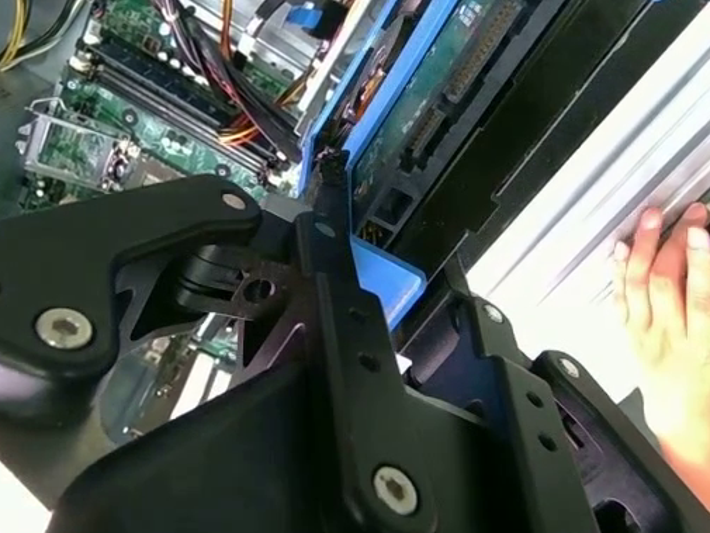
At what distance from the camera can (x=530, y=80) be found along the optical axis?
4.39 inches

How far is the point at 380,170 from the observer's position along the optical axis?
0.132 meters

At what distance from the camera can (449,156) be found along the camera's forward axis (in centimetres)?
12.2

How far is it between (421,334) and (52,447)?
0.285 ft

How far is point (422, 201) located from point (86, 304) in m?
0.079

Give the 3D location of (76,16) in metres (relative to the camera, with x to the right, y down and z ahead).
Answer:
(-0.186, -0.167, 0.359)

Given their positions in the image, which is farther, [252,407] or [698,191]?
[698,191]

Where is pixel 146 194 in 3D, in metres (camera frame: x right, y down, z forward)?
(-0.036, -0.012, 0.095)

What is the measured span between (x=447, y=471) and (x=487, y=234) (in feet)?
0.589

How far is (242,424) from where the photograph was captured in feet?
0.229

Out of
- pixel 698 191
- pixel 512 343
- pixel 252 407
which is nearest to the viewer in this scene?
pixel 252 407

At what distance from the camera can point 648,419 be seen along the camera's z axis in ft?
1.644

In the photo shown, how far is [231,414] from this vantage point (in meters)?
0.070

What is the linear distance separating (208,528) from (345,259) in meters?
0.060

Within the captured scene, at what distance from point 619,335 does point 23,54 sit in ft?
1.656

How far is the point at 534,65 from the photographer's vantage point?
0.110m

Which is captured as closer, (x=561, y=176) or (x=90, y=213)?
(x=90, y=213)

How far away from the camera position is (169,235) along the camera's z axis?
9.0 cm

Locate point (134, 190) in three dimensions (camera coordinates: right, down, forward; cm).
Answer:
(-3.8, -1.3, 9.4)

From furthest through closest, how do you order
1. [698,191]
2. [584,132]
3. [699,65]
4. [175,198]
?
1. [698,191]
2. [699,65]
3. [584,132]
4. [175,198]

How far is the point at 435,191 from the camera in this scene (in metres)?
0.126

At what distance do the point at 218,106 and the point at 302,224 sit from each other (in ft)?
0.908

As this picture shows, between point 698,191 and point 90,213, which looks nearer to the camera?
point 90,213
